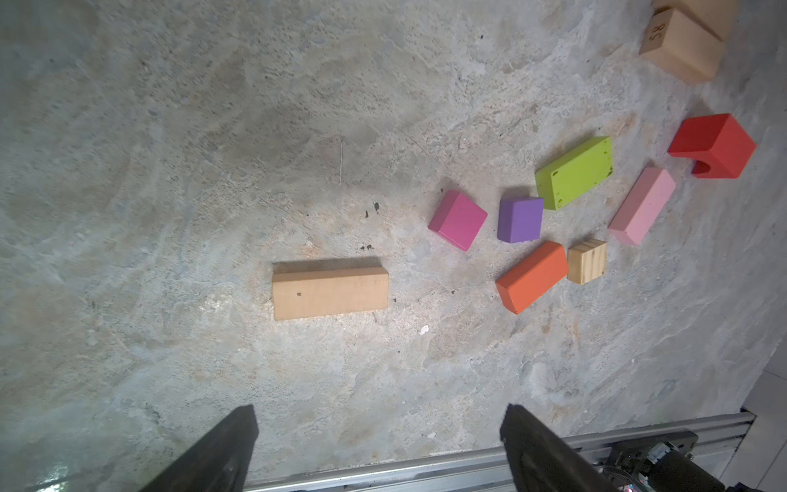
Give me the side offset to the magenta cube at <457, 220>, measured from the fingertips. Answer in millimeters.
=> The lateral move that lines the hand up with the magenta cube at <457, 220> is 56 mm to the right.
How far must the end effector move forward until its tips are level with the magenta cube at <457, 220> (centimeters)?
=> The remaining forward travel before the fingers are even with the magenta cube at <457, 220> is 12.0 cm.
